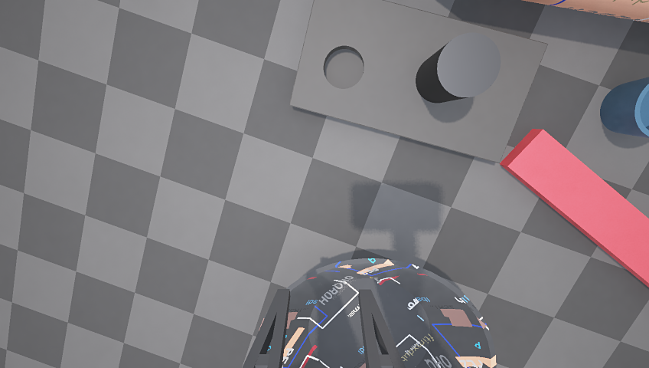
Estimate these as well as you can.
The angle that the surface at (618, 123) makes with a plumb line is 6°.
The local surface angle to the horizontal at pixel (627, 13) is 86°.
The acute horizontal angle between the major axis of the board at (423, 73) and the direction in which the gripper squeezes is 15°.
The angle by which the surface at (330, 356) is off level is 0°.
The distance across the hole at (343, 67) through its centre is 2.3 cm.
